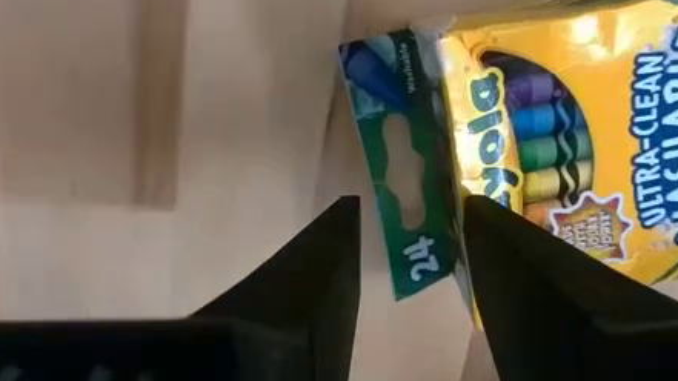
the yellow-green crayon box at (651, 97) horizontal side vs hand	right
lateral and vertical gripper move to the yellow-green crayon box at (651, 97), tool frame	53 mm to the right, 23 mm up
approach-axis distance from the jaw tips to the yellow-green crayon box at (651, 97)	12 mm
